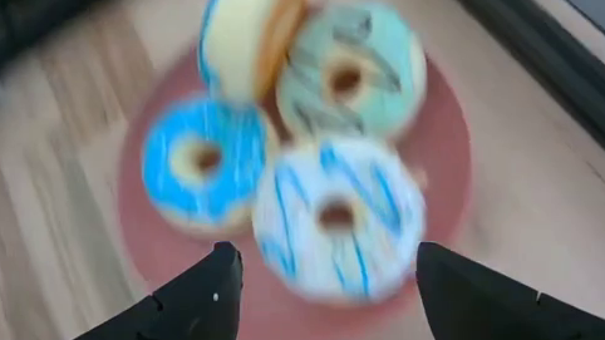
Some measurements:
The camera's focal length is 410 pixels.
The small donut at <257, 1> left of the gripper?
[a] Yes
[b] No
[a] Yes

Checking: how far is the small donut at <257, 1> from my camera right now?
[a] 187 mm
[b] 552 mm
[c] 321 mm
[a] 187 mm

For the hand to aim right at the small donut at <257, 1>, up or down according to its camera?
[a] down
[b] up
[b] up

